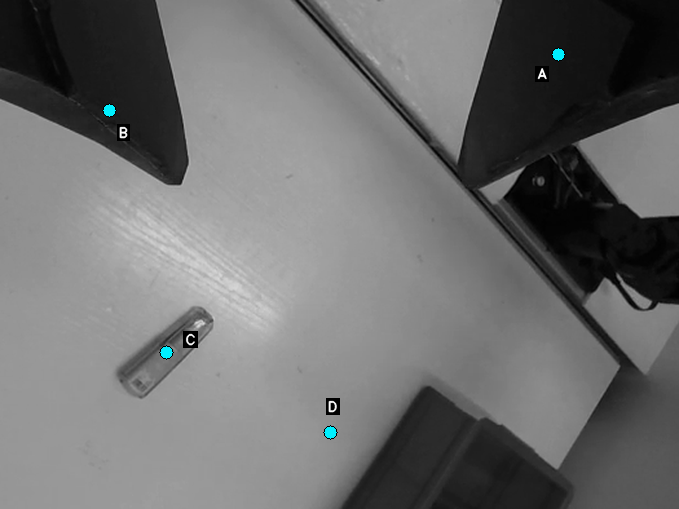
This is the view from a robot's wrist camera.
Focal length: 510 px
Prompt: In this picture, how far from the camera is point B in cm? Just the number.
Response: 8.7

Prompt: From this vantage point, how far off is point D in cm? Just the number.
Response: 50.2

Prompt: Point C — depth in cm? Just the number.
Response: 39.0

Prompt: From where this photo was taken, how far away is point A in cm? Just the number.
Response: 9.7

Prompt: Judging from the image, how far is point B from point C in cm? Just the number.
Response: 33.4

